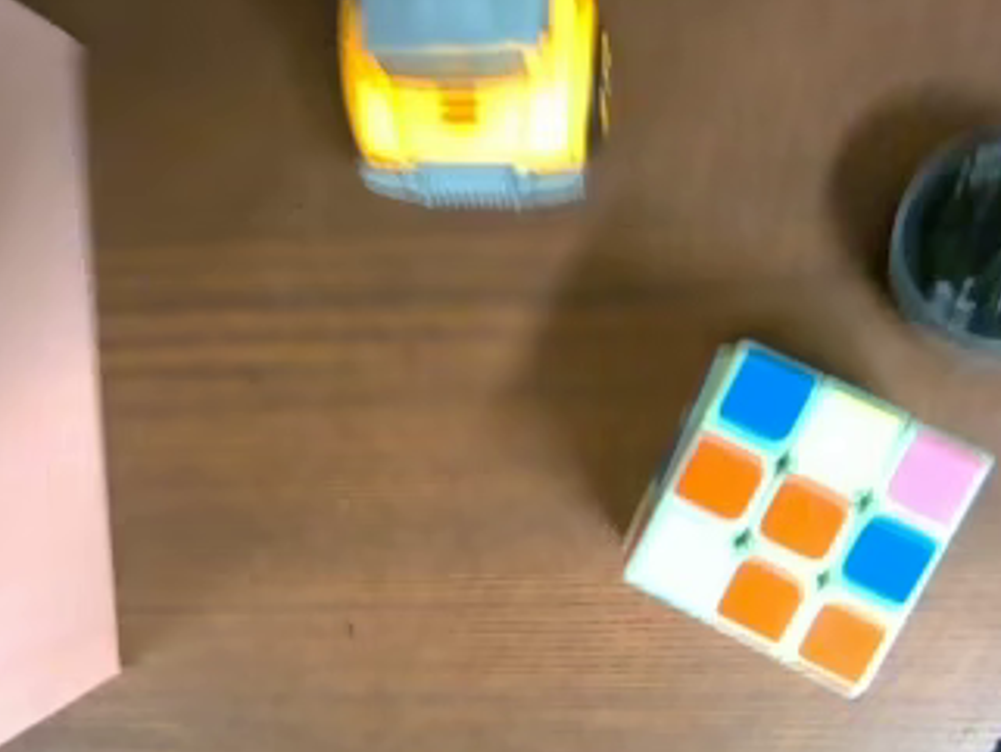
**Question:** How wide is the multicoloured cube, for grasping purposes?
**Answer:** Around 0.057 m across.

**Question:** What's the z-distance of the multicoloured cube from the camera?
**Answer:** Roughly 0.211 m.

